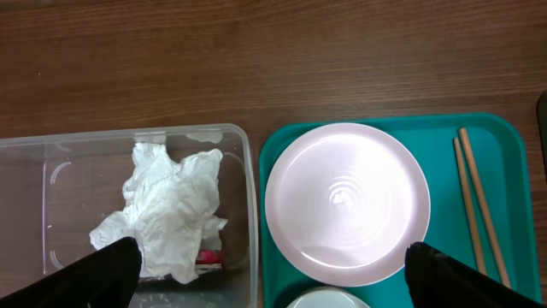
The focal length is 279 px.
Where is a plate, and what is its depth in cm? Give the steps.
Pixel: (347, 201)
Edge pixels: (299, 270), (393, 138)
Span in pixels = sqrt((393 - 299)**2 + (270 - 138)**2) = 162 px
True span ~ 19.0 cm
Depth = focal length * true span / span in pixels = 279 * 19.0 / 162 = 32.7 cm
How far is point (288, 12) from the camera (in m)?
0.368
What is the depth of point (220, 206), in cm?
35.7
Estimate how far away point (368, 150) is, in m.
0.329
